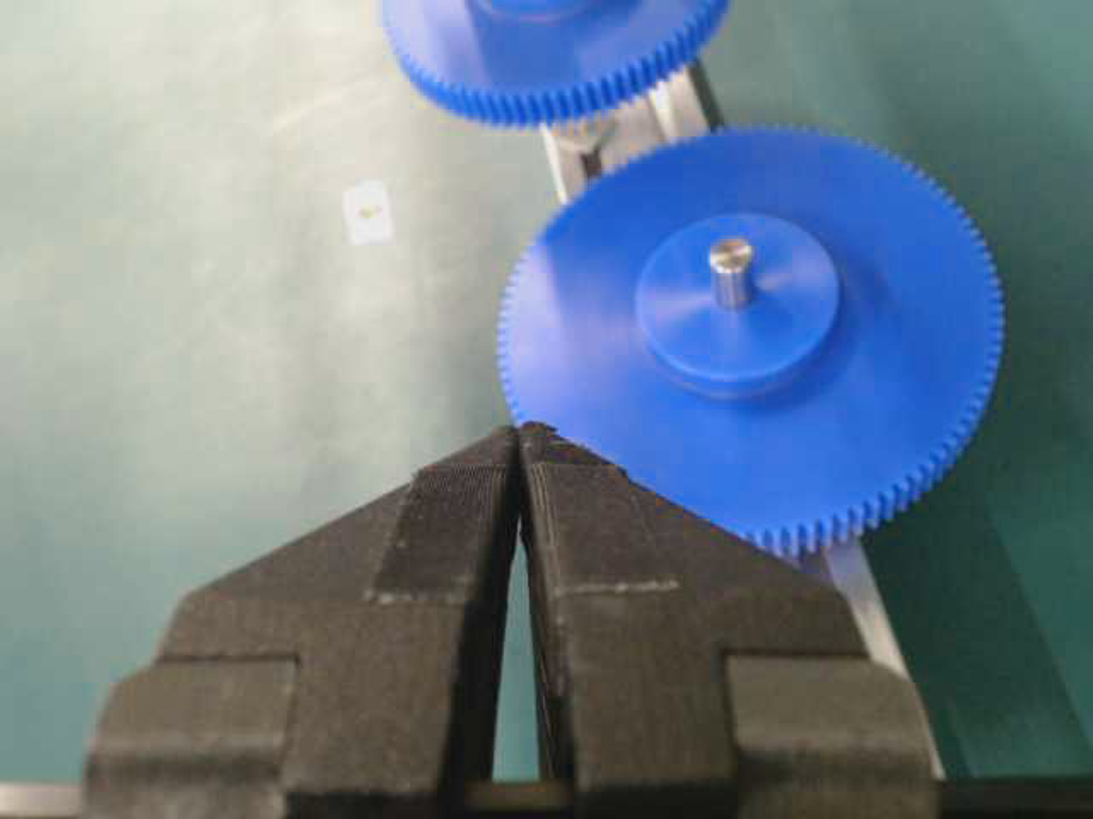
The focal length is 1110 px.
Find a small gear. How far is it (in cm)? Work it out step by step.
Location: (757, 316)
Edges: (561, 215), (974, 427)
Span in the image = √((974 - 561)² + (427 - 215)²) = 464 px
Physical span ≈ 14.3 cm
Distance = focal length · physical span / span in the image = 1110 · 14.3 / 464 = 34.2 cm
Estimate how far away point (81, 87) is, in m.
0.54
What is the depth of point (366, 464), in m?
0.40
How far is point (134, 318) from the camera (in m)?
0.46
